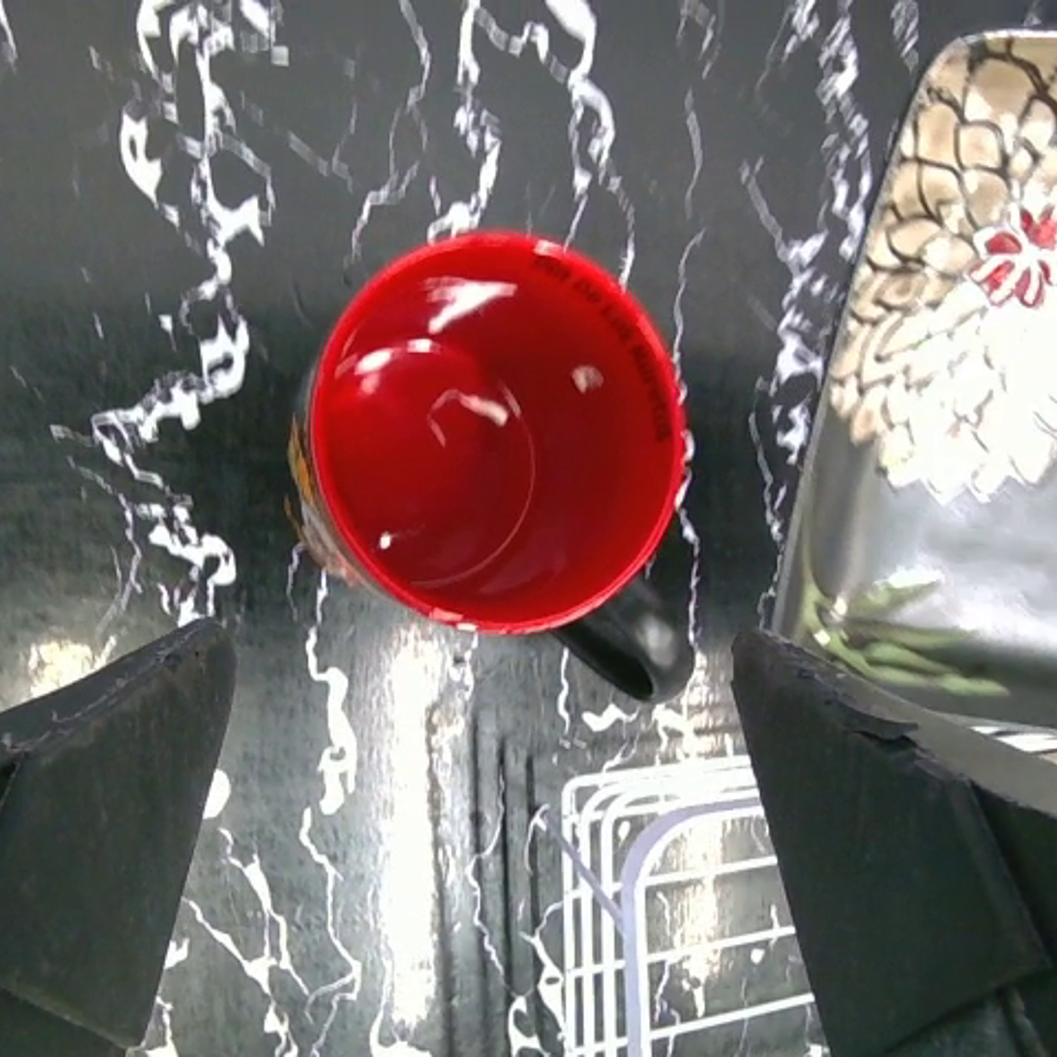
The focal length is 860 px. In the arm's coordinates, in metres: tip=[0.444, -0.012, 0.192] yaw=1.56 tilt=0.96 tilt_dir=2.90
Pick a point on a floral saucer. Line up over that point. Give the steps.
Floral saucer: pixel (992, 556)
Going straight down, the gripper lands at: (335, 612)
Offset right in the image ≈ 0.179 m
Offset up in the image ≈ 0.022 m
Image right, in the arm's axes = (cos(yaw), sin(yaw)) = (cos(1.56), sin(1.56)) = (0.011, 1.000)
Image up, in the arm's axes = (-sin(yaw), cos(yaw)) = (-1.000, 0.011)
Move = offset right · image right + offset up · image up = 0.179 · (0.011, 1.000) + 0.022 · (-1.000, 0.011) = (-0.020, 0.179) m
New position = tip + move = (0.444, -0.012) + (-0.020, 0.179) = (0.424, 0.167) m
Distance to move = √((-0.020)² + 0.179²) = 0.180 m
Lined up already (within 0.02 m)? 0.180 ≥ 0.02, so no
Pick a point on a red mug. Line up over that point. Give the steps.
Red mug: pixel (487, 439)
Going straight down, the gripper lands at: (335, 612)
Offset right in the image ≈ 0.049 m
Offset up in the image ≈ 0.064 m
Image right, in the arm's axes = (cos(yaw), sin(yaw)) = (cos(1.56), sin(1.56)) = (0.011, 1.000)
Image up, in the arm's axes = (-sin(yaw), cos(yaw)) = (-1.000, 0.011)
Move = offset right · image right + offset up · image up = 0.049 · (0.011, 1.000) + 0.064 · (-1.000, 0.011) = (-0.063, 0.050) m
New position = tip + move = (0.444, -0.012) + (-0.063, 0.050) = (0.381, 0.038) m
Distance to move = √((-0.063)² + 0.050²) = 0.080 m
Lined up already (within 0.02 m)? 0.080 ≥ 0.02, so no
